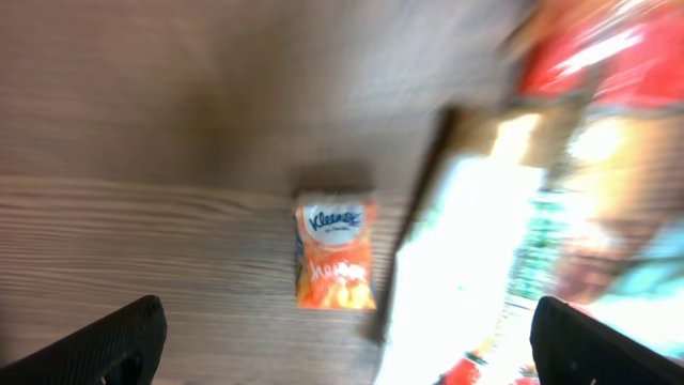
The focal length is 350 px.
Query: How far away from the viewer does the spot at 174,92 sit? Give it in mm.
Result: 207 mm
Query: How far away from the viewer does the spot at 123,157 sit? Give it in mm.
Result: 219 mm
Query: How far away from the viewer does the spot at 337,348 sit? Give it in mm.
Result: 268 mm
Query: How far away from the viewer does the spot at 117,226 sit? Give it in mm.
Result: 233 mm
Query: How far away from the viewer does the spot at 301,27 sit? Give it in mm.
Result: 198 mm
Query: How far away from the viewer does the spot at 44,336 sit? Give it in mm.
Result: 260 mm
